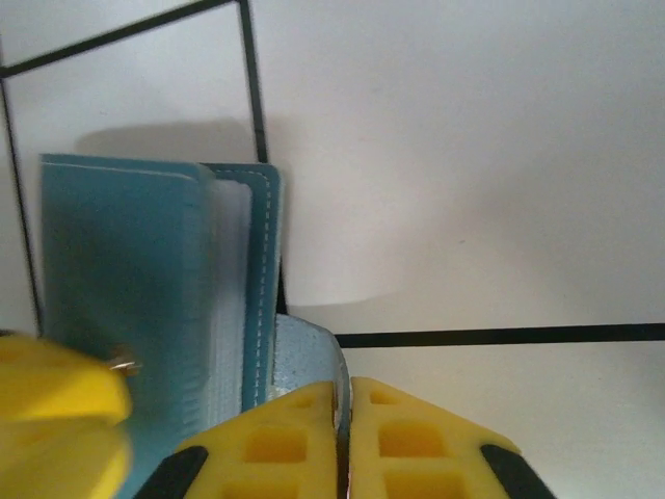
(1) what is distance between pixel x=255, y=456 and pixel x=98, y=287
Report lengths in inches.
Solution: Around 2.6 in
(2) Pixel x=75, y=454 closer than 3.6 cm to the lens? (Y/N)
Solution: N
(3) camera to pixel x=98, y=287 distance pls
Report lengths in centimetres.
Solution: Around 10.6 cm
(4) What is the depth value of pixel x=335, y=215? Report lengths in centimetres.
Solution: Around 11.1 cm
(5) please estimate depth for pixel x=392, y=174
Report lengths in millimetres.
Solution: Around 105 mm
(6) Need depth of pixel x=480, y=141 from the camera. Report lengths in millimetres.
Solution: Around 98 mm
